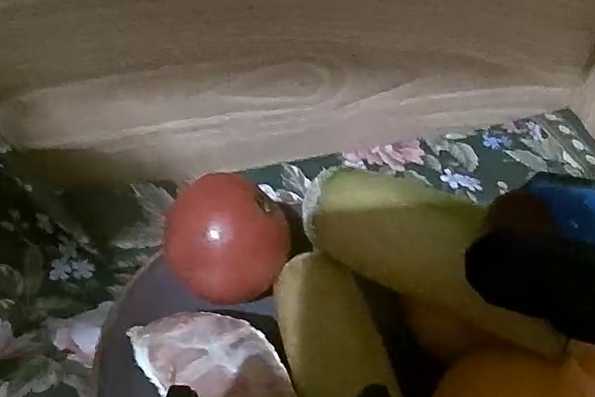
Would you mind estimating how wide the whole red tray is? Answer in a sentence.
No whole red tray in view, so I can't say.
